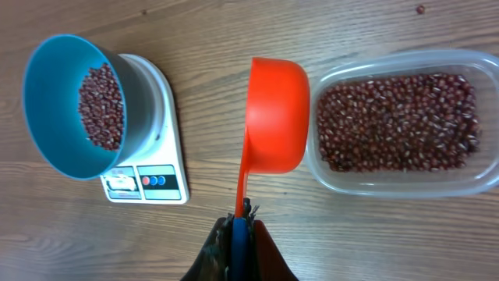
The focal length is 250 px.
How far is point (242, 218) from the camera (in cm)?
8.5
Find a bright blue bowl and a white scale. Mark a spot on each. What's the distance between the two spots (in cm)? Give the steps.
Bright blue bowl: pixel (66, 55), depth ~ 31.6 cm
White scale: pixel (146, 180), depth ~ 37.7 cm
Difference across the image ~ 18.5 cm
Depth difference = 37.7 - 31.6 = 6.1 cm
Total distance = sqrt(difference across the image**2 + depth difference**2) = sqrt(18.5**2 + 6.1**2) = 19.5 cm
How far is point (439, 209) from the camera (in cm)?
27.1
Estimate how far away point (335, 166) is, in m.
0.259
